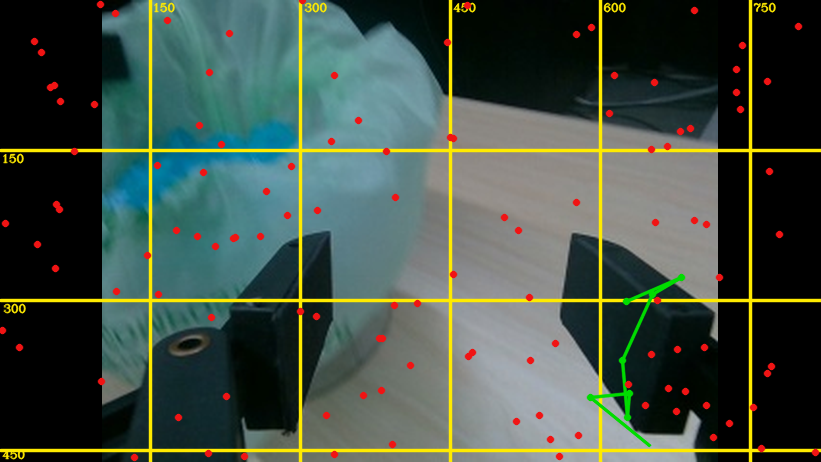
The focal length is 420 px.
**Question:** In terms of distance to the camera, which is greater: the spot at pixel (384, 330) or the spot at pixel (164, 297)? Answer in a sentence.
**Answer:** The spot at pixel (384, 330) is farther.

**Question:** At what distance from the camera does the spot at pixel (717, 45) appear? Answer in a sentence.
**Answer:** I'd estimate 193.0 centimeters.

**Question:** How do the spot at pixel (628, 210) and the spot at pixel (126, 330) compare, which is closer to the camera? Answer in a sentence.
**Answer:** It's the spot at pixel (126, 330).

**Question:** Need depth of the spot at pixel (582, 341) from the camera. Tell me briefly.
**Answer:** Somewhere near 9.4 centimeters.

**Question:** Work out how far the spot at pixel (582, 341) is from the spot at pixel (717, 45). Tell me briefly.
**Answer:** Roughly 246.3 centimeters in a straight line.

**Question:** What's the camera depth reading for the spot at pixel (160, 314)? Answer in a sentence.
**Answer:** Its depth is about 16.0 centimeters.

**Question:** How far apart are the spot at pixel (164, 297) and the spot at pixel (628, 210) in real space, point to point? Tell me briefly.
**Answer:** Somewhere around 33.8 centimeters.

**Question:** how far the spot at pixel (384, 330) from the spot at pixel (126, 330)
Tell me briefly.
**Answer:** Just about 16.1 centimeters.

